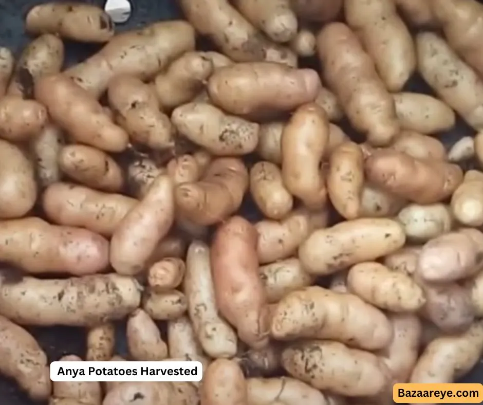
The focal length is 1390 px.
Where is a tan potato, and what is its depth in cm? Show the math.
Pixel: (351, 85)
Edges: (325, 25), (388, 144)
Apparent size = sqrt((388 - 325)^2 + (144 - 25)^2) = 135 px
Actual size ≈ 9.9 cm
Depth = focal length * actual size / apparent size = 1390 * 9.9 / 135 = 101.9 cm
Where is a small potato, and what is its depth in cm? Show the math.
Pixel: (328, 318)
Edges: (274, 310), (391, 328)
Apparent size = sqrt((391 - 274)^2 + (328 - 310)^2) = 118 px
Actual size ≈ 8.3 cm
Depth = focal length * actual size / apparent size = 1390 * 8.3 / 118 = 97.8 cm
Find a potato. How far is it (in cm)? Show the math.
Pixel: (239, 281)
Edges: (228, 219), (254, 348)
Apparent size = sqrt((254 - 228)^2 + (348 - 219)^2) = 132 px
Actual size ≈ 9.1 cm
Depth = focal length * actual size / apparent size = 1390 * 9.1 / 132 = 95.8 cm
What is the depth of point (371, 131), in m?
1.01
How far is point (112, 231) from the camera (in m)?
1.00
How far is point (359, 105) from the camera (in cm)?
101.5
